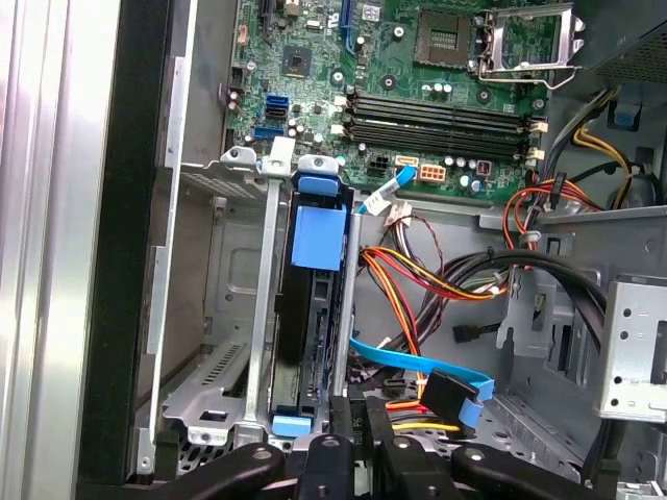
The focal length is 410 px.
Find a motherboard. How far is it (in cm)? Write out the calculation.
Position in the image: (371, 82)
Edges: (227, 95), (546, 101)
Span in the image = √((546 − 227)² + (101 − 95)²) = 319 px
Physical span ≈ 24.3 cm
Depth = focal length × physical span ÷ span in the image = 410 × 24.3 ÷ 319 = 31.2 cm
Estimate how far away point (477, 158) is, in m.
0.32
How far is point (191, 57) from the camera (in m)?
0.16
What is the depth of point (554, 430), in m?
0.26
